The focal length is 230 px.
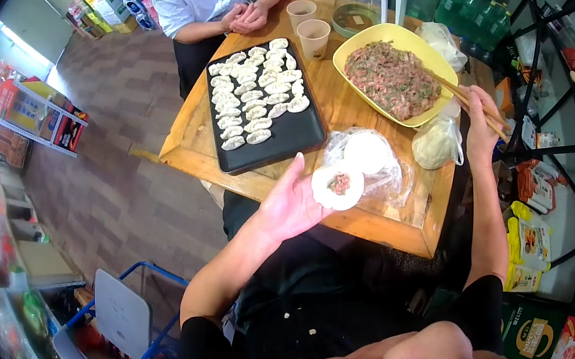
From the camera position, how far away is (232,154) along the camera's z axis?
47.1 cm

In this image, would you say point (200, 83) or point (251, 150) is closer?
point (251, 150)

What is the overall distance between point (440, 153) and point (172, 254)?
4.097ft

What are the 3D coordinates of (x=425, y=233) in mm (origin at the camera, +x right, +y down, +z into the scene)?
(278, 109, 399)

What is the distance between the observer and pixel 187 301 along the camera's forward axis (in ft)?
1.088

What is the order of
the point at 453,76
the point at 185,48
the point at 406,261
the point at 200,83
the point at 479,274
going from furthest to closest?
the point at 406,261
the point at 185,48
the point at 200,83
the point at 453,76
the point at 479,274

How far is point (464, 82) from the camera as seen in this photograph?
0.773 metres

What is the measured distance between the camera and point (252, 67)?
50.7 cm

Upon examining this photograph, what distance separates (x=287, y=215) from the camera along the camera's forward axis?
1.054 ft

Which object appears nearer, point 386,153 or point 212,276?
point 212,276

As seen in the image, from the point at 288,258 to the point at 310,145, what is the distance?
233mm

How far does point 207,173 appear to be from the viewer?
482 mm

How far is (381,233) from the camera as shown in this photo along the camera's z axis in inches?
16.14

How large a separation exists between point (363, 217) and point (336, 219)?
5.4 cm

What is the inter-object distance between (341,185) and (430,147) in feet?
0.703

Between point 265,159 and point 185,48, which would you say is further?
point 185,48

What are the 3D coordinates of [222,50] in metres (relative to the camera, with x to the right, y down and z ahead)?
(-0.189, -0.363, 0.558)

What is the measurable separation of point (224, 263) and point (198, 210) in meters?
0.907

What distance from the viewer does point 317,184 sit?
335 mm

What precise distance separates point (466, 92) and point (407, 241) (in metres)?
0.302

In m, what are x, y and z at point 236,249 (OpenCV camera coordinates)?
(-0.078, 0.104, 0.329)

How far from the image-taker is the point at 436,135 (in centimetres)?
36.1

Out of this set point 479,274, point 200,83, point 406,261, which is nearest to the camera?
point 479,274
